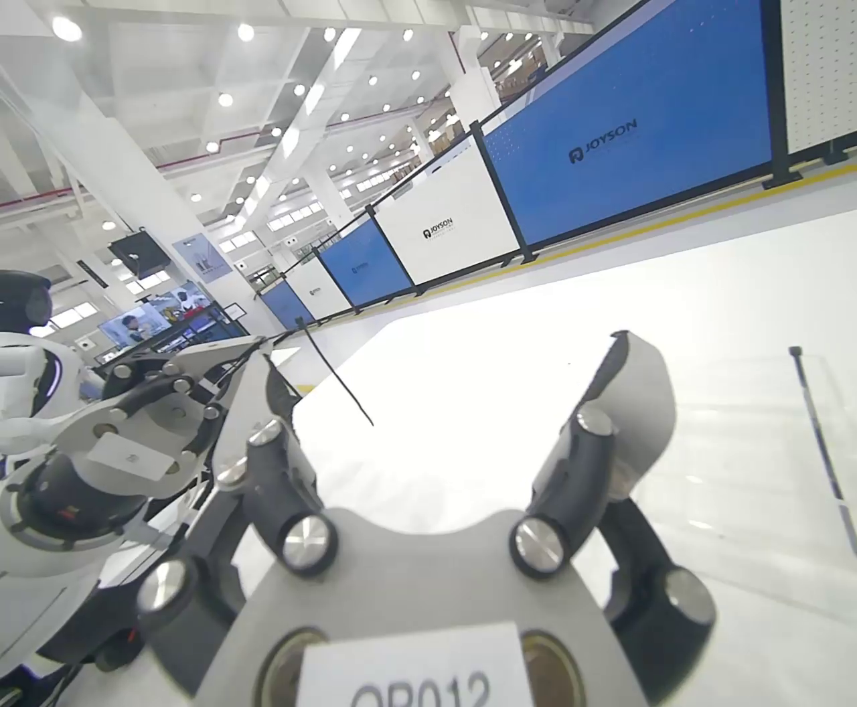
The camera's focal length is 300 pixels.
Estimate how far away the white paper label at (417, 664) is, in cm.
4.6
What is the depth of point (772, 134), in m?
1.464
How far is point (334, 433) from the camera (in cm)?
45.6
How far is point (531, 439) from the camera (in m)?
0.268
